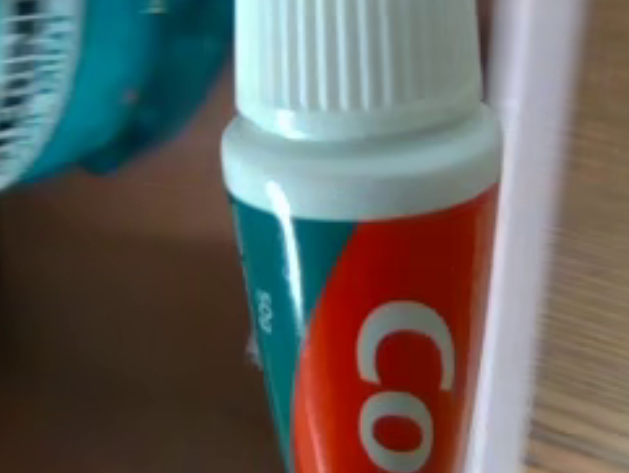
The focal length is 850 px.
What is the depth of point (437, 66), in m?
0.06
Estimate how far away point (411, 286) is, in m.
0.06
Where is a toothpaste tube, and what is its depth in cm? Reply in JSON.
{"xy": [364, 131], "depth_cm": 6.1}
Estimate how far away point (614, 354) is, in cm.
23.4
